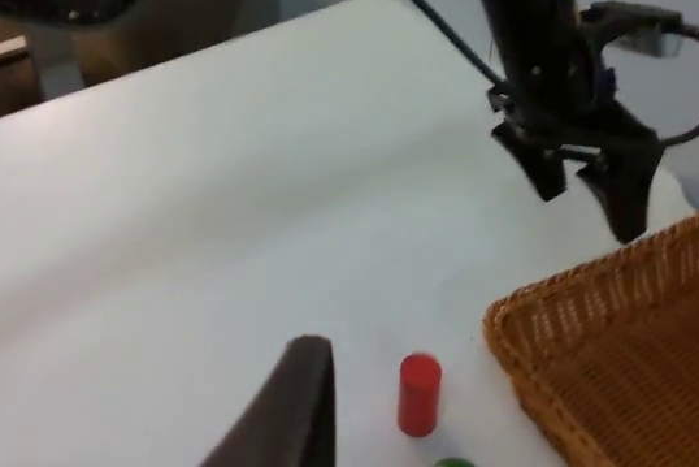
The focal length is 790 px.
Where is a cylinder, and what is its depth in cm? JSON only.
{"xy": [420, 372], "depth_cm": 55.3}
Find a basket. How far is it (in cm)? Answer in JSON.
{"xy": [613, 346], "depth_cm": 63.9}
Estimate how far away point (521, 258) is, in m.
0.720
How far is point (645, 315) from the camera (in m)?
0.664
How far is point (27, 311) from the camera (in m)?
0.658
